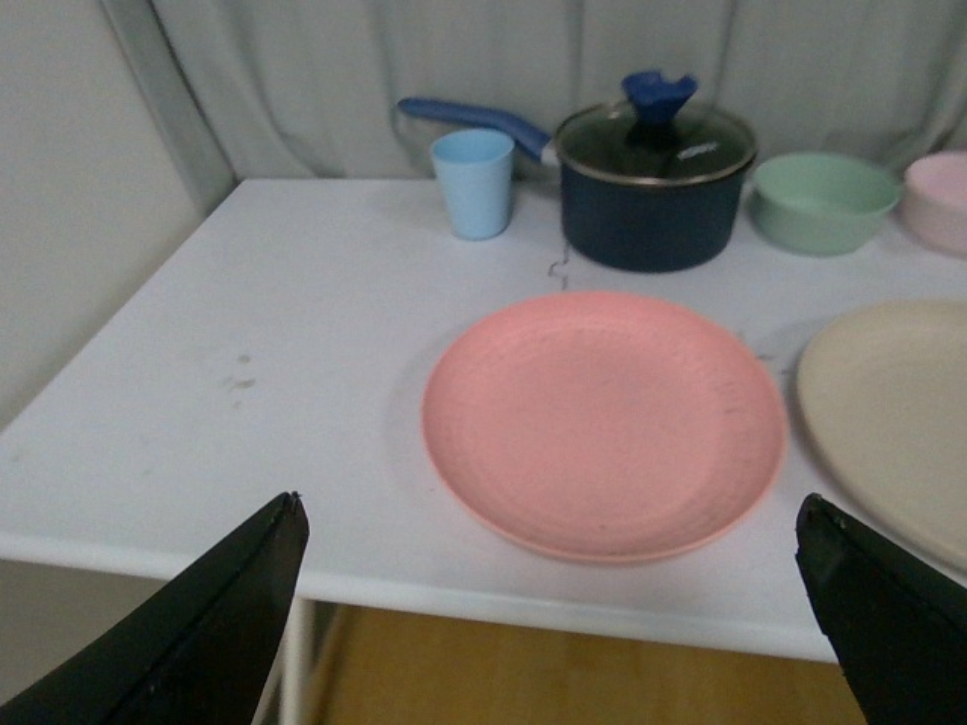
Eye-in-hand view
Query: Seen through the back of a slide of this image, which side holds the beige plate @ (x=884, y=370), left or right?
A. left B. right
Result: A
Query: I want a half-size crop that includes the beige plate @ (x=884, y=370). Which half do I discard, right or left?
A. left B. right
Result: A
